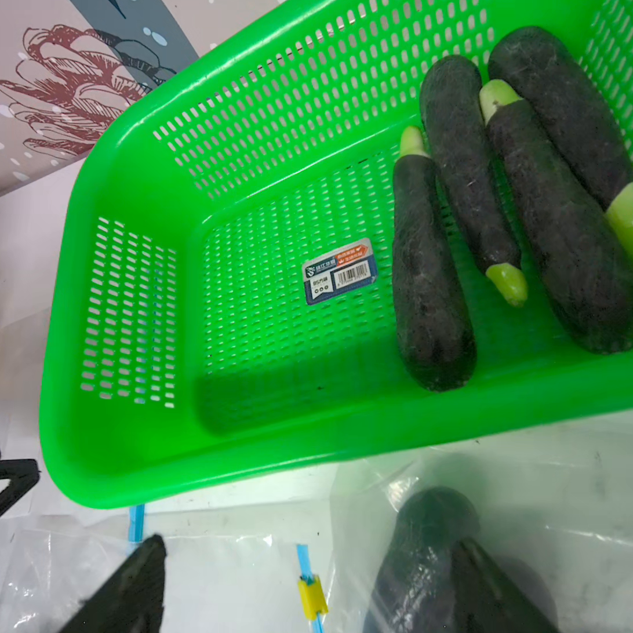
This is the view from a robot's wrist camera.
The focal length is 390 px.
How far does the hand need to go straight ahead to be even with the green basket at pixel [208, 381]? 19.7 cm or so.
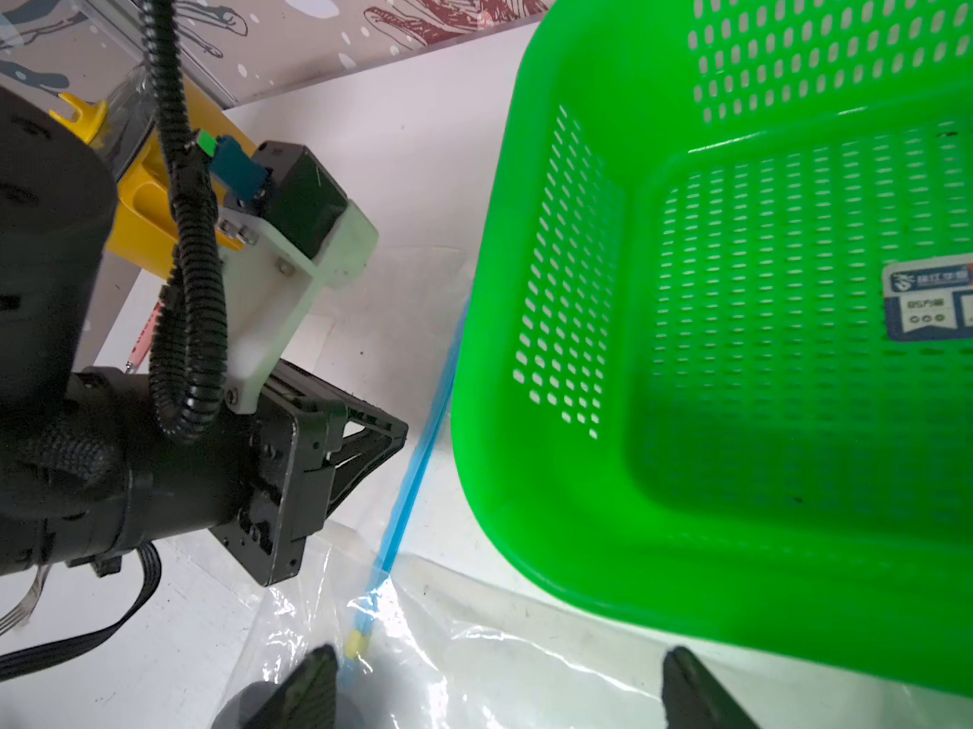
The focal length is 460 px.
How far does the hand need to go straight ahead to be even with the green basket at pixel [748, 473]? 10.7 cm or so.
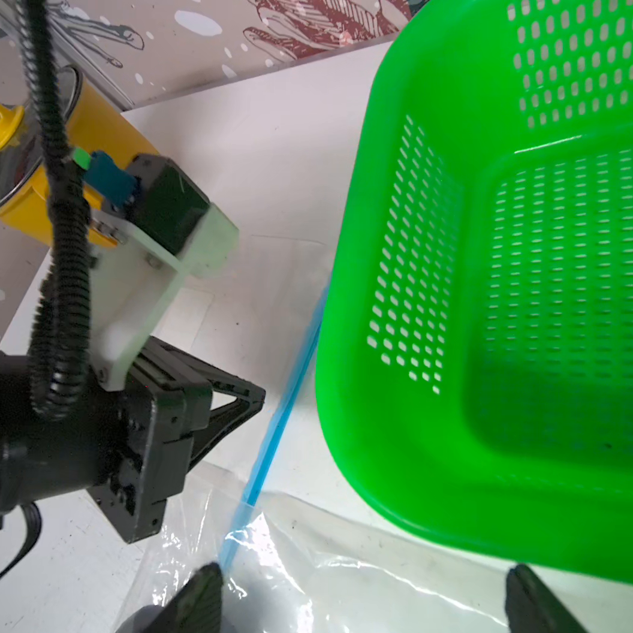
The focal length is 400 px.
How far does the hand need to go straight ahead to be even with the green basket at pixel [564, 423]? 11.0 cm or so.
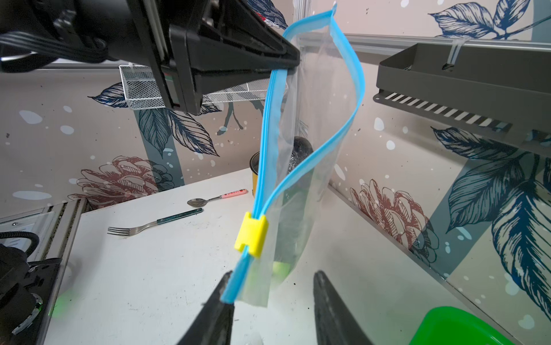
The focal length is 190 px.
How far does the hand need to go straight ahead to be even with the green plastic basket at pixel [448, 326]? 10.5 cm or so.
